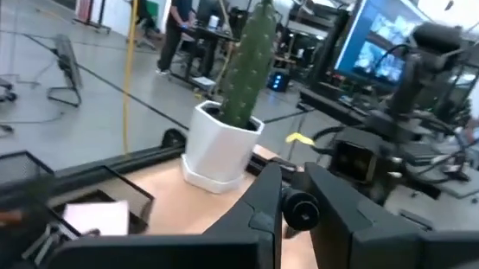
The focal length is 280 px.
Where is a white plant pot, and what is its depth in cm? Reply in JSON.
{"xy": [221, 143], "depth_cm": 49.4}
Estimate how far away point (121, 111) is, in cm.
281.3
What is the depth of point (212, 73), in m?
4.939
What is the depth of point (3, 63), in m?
2.837
